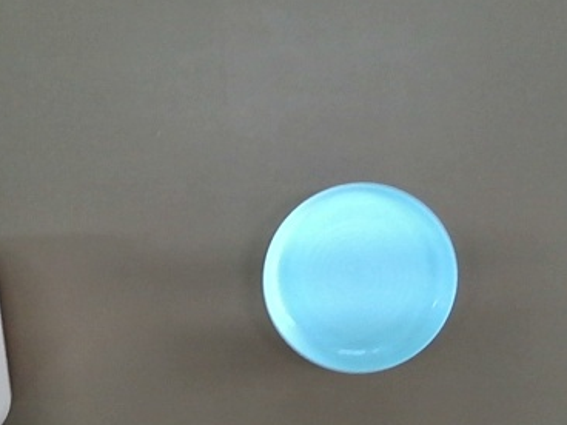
The width across the blue plate works out to 183 mm.
